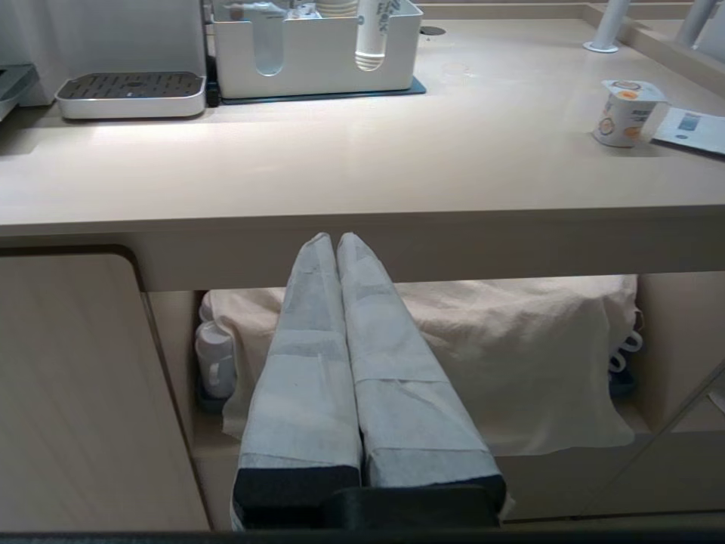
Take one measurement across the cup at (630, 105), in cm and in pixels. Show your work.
Real span ≈ 7.7 cm
Opposite edges: (622, 147), (636, 81)
Apparent span = √((636 − 622)² + (147 − 81)²) = 67 px
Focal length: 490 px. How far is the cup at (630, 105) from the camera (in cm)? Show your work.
Depth = focal length × real span ÷ apparent span = 490 × 7.7 ÷ 67 = 56.3 cm
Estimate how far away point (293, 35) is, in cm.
64.0
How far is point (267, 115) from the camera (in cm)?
65.3
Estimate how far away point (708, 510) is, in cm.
110.9
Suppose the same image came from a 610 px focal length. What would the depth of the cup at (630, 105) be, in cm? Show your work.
Depth = focal length × real span ÷ apparent span = 610 × 7.7 ÷ 67 = 70.1 cm
